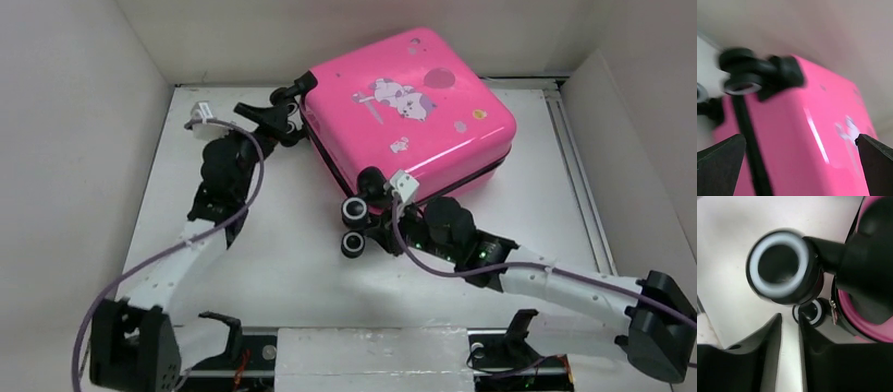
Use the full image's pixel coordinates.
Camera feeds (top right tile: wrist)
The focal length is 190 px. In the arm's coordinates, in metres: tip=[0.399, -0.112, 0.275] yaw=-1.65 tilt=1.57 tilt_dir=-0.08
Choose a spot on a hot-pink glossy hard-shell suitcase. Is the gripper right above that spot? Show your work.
Hot-pink glossy hard-shell suitcase: at (812, 158)
Where the gripper would land: (759, 155)
Gap right in the image ≈ 0.091 m
Gap up in the image ≈ 0.035 m
Image right, in the arm's axes = (cos(yaw), sin(yaw)) = (cos(-1.65), sin(-1.65)) = (-0.079, -0.997)
Image up, in the arm's axes = (-sin(yaw), cos(yaw)) = (0.997, -0.079)
Move = gap right × image right + gap up × image up = 0.091 × (-0.079, -0.997) + 0.035 × (0.997, -0.079) = (0.028, -0.093) m
Goal = tip + move = (0.399, -0.112) + (0.028, -0.093) = (0.427, -0.205) m
Distance to move = √(0.028² + (-0.093)²) = 0.097 m
Lined up (within 0.02 m)? 0.097 ≥ 0.02, so no
